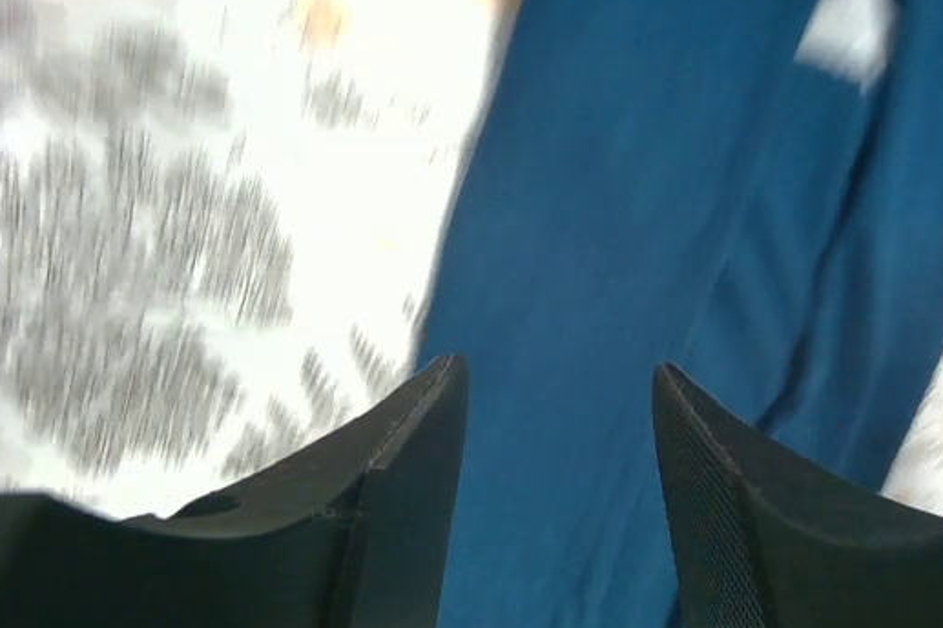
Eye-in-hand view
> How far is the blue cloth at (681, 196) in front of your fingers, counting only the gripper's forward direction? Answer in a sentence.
The axial distance from the jaws to the blue cloth at (681, 196) is 0.097 metres.
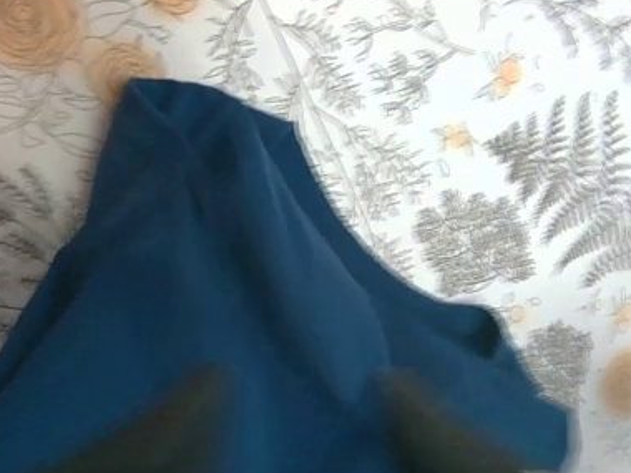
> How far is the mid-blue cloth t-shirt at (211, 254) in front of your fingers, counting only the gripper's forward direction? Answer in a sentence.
The axial distance from the jaws to the mid-blue cloth t-shirt at (211, 254) is 0.092 metres.
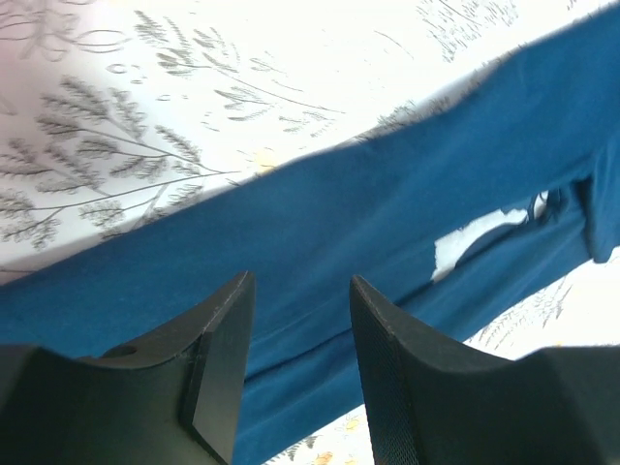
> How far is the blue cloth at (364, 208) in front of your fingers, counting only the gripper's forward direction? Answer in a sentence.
The axial distance from the jaws to the blue cloth at (364, 208) is 0.079 metres.
